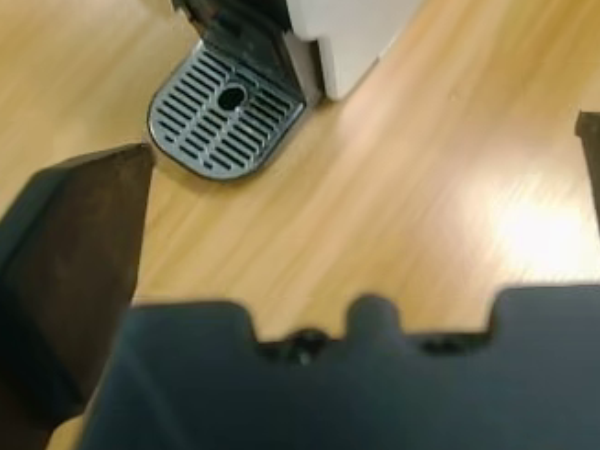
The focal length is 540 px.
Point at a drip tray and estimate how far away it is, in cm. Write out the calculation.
Pixel: (219, 118)
Edge pixels: (167, 80), (274, 152)
Size in the image = √((274 − 167)² + (152 − 80)²) = 129 px
True size ≈ 8.4 cm
Distance = focal length × true size / size in the image = 540 × 8.4 / 129 = 35.2 cm
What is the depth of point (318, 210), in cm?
35.5
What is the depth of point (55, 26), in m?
0.387
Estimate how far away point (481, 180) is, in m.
0.361
